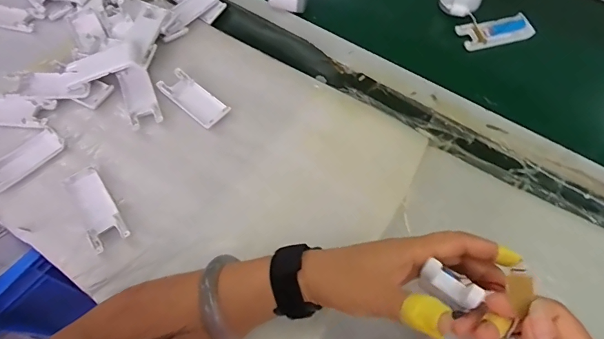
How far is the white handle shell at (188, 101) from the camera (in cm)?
52.1
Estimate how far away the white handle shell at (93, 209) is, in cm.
44.5
